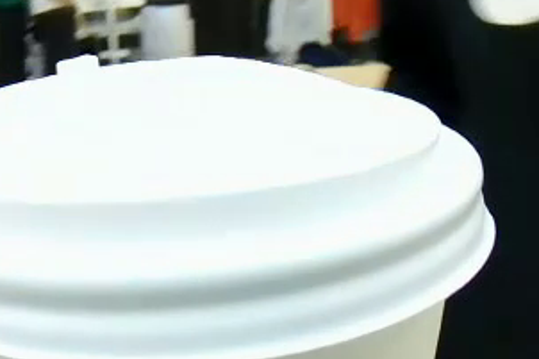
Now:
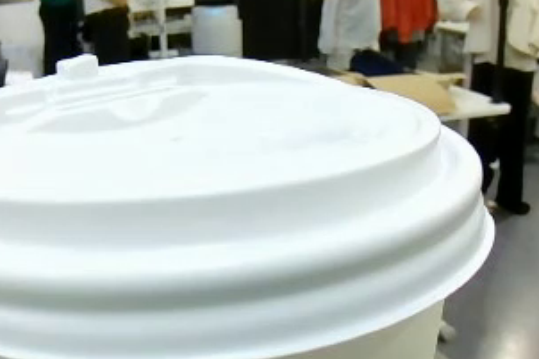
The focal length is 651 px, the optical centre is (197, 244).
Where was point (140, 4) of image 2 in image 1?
[89, 4]
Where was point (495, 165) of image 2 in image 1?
hidden
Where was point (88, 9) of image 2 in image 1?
[35, 9]
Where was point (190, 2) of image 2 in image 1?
[140, 2]
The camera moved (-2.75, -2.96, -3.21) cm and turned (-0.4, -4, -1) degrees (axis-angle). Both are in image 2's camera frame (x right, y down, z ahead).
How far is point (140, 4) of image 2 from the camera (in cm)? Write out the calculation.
Same point in image 1: (89, 4)
Lens distortion: too large to triangulate
Depth ~ 475.6 cm
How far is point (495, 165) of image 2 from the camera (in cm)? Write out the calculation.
Same point in image 1: hidden, so can't triangulate
Depth ~ 313.3 cm
